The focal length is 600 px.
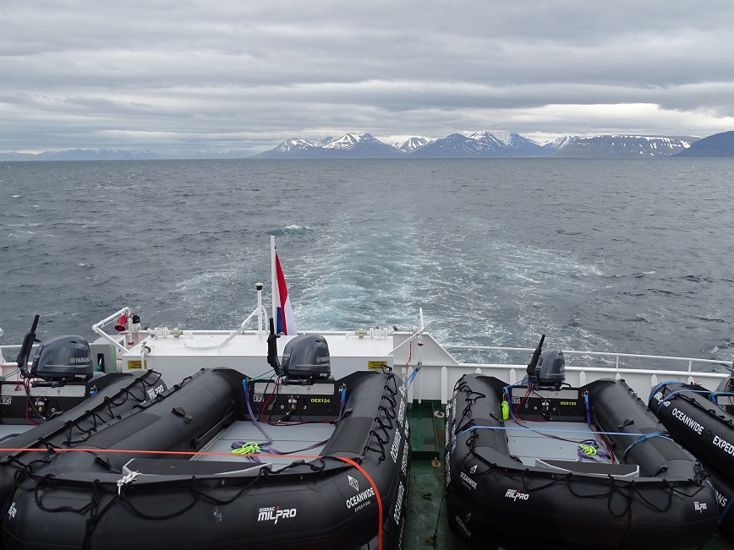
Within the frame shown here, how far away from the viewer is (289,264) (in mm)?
24604

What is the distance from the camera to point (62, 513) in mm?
3796

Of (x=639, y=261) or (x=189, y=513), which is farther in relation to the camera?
(x=639, y=261)

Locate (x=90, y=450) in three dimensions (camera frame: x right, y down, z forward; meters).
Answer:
(-2.09, 1.34, 4.65)

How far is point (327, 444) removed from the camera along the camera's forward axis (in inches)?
209

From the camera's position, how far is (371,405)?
19.3 ft

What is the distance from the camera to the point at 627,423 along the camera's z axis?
585 cm

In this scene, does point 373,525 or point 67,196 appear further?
point 67,196

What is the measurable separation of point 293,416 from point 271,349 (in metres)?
0.77

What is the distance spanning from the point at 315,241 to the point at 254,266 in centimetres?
506

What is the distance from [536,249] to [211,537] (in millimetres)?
28808

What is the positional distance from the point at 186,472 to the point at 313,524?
0.94 m

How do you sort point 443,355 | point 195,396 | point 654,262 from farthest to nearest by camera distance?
point 654,262 > point 443,355 > point 195,396

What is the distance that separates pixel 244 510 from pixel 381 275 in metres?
18.0

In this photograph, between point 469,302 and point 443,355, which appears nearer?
point 443,355

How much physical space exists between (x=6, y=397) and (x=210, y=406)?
85.4 inches

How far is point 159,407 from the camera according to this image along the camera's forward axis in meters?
5.70

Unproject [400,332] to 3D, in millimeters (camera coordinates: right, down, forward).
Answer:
(534, 904, 9328)

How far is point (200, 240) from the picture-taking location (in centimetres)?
3640

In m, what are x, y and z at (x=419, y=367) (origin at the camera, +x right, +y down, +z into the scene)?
(0.74, 1.29, 8.33)

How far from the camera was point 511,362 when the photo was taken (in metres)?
16.4

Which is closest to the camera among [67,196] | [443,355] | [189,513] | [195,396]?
[189,513]

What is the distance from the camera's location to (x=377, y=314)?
17077 mm
